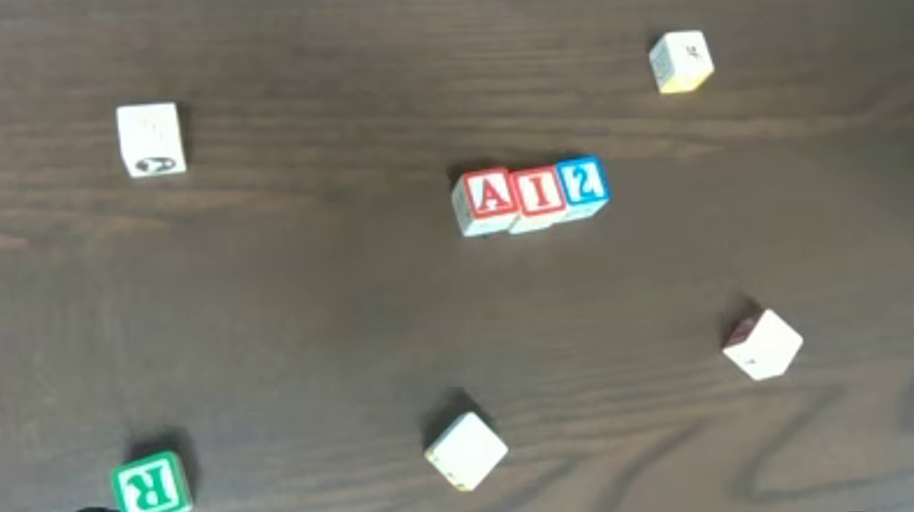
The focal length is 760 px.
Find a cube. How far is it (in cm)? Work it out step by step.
Position in the image: (766, 341)
Edges: (739, 324), (788, 367)
Size in the image = sqrt((788 - 739)^2 + (367 - 324)^2) = 65 px
Real size: about 3.9 cm
Depth = focal length * real size / size in the image = 760 * 3.9 / 65 = 45.6 cm
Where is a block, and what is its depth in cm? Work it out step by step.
Position in the image: (467, 450)
Edges: (445, 473), (489, 429)
Size in the image = sqrt((489 - 445)^2 + (473 - 429)^2) = 62 px
Real size: about 3.3 cm
Depth = focal length * real size / size in the image = 760 * 3.3 / 62 = 40.5 cm
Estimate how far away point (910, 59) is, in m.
0.60
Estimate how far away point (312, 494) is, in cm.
40.8
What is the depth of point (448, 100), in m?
0.49
